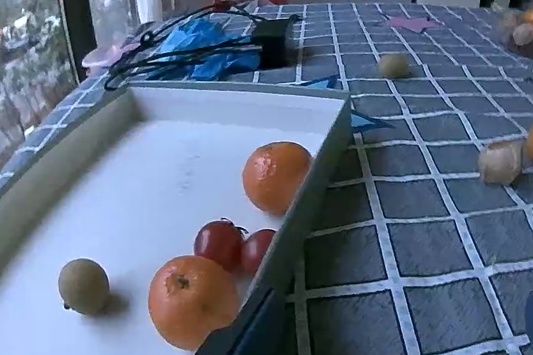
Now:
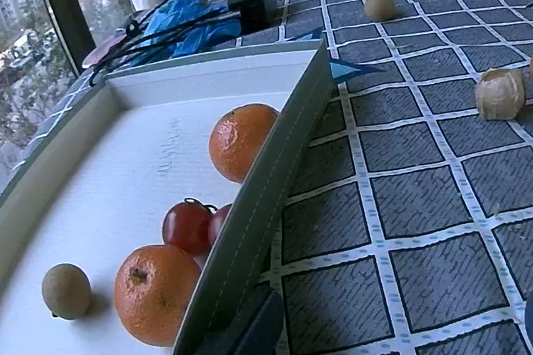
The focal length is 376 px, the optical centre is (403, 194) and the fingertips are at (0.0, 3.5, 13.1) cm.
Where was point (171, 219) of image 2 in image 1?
[205, 235]
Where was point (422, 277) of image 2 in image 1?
[431, 311]
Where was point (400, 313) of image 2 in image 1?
[413, 339]
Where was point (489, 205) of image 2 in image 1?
[487, 256]
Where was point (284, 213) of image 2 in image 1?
[306, 245]
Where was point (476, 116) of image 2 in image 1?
[477, 179]
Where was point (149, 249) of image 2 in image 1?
[191, 259]
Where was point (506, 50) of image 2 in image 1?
[505, 121]
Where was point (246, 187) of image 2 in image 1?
[290, 218]
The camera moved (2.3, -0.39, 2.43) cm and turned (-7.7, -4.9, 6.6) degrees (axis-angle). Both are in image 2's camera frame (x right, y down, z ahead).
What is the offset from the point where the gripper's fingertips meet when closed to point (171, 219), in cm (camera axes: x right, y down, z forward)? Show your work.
Match in image 1: (205, 235)
Lens distortion: too large to triangulate
Estimated depth ≈ 13.3 cm
Right of the camera ≈ -9.5 cm
Down from the camera ≈ 1.0 cm
From the fingertips = (right, down, depth) - fingertips = (-9.5, 1.0, 13.3) - (0.0, 3.5, 13.1) = (-9.5, -2.5, 0.2) cm
Between the fingers? no
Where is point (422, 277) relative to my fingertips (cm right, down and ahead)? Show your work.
Match in image 1: (431, 311)
Lens distortion: small
Corrected for the turn = (431, 311) rotated by (7.7, 4.9, -6.6) degrees = (472, 253)
Parallax in x = 472 - 422 = 50 px
Pixels from centre = 472 - 403 = 69 px
Depth = (focal length × move right - pixels from centre × move ahead) / parallax = (376 × 2.3 - 69 × 2.43) / 50 = (864.8 - 167.67) / 50 = 697.13 / 50 = 13.9 cm
Right of the camera = (x - centre x) × depth / focal length = (422 - 403) × 13.9 / 376 = 0.7 cm
Down from the camera = (y - centre y) × depth / focal length = (277 - 194) × 13.9 / 376 = 3.1 cm
From the fingertips = (right, down, depth) - fingertips = (0.7, 3.1, 13.9) - (0.0, 3.5, 13.1) = (0.7, -0.4, 0.8) cm
Between the fingers? maybe
